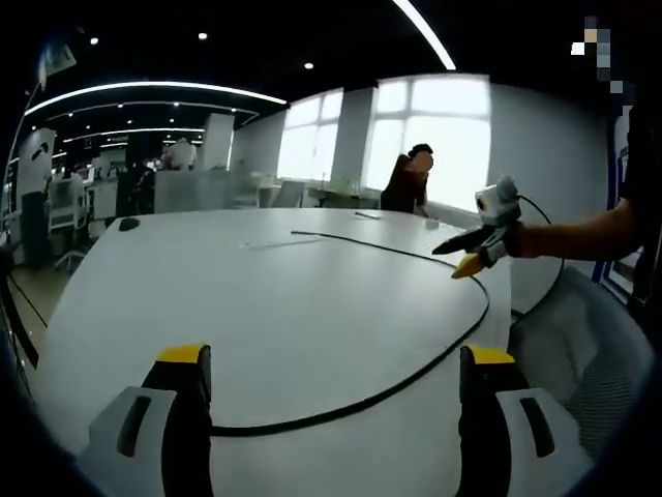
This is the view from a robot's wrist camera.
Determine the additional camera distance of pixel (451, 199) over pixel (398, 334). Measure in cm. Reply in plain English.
About 201 cm.
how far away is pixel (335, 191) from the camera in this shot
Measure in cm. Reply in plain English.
About 324 cm.
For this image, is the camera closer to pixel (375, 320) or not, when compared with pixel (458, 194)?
Yes
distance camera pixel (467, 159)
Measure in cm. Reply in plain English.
Roughly 206 cm from the viewpoint.
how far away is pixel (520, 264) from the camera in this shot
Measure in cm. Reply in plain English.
Its depth is about 175 cm.
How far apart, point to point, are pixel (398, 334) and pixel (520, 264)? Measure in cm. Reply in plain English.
Roughly 243 cm.
